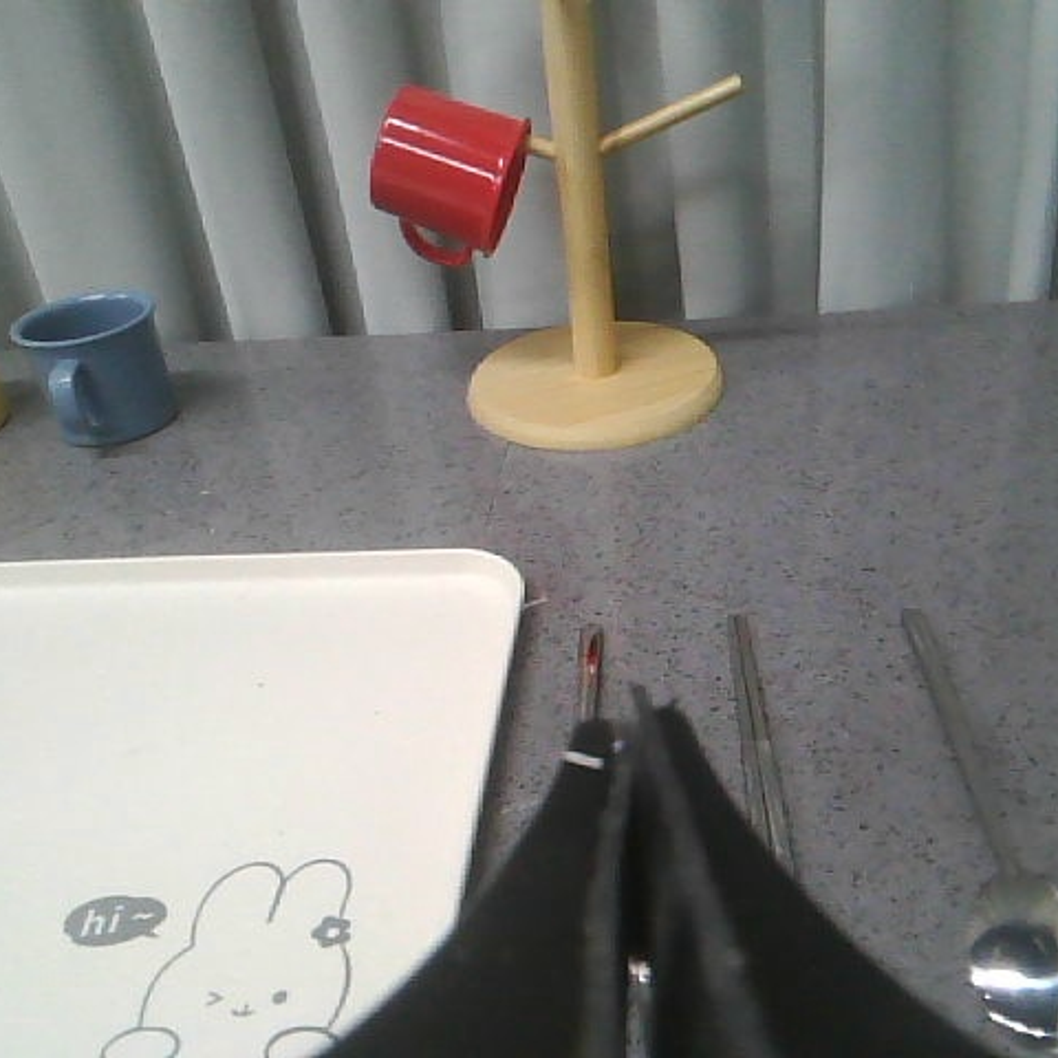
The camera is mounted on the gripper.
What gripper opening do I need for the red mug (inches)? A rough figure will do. About 3 inches.
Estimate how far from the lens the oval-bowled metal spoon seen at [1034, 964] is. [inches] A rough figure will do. About 12 inches.
